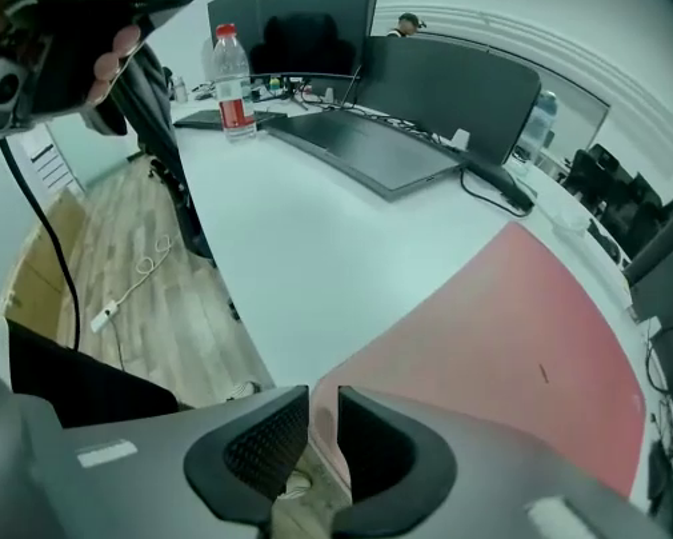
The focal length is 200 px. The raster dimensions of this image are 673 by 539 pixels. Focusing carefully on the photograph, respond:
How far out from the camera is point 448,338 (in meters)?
0.145

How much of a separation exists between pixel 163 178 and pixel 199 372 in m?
0.802

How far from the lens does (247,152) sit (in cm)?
32.0

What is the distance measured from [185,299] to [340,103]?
1.172m

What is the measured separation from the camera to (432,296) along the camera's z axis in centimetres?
16.7

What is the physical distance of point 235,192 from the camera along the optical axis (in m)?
0.238

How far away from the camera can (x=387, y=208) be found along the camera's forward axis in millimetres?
236

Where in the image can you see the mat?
(519, 340)

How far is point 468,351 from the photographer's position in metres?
0.139

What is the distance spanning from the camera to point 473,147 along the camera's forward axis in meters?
0.400

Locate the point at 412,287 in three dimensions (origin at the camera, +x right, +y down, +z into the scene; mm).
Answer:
(67, 15, 170)

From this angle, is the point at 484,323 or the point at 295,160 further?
the point at 295,160

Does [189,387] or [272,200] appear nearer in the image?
[272,200]

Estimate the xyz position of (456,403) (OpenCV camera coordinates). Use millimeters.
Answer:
(93, 99, 120)

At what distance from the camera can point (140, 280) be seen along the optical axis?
0.956m

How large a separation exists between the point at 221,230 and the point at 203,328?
901 mm

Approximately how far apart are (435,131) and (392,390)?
60.2 cm
